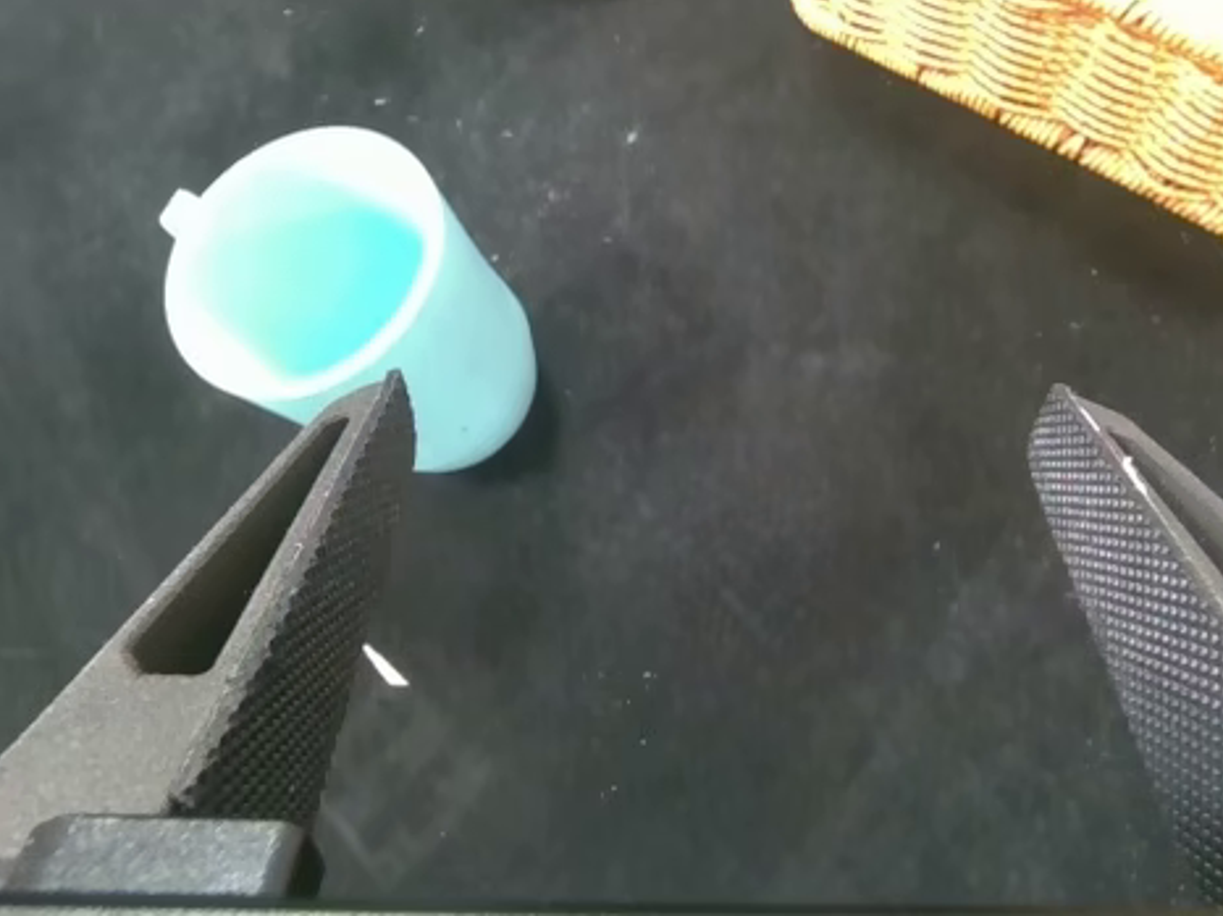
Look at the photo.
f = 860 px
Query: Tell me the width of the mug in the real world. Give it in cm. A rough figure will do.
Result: 7 cm
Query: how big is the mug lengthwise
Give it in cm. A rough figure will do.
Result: 11 cm
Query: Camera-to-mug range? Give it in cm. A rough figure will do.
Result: 26 cm
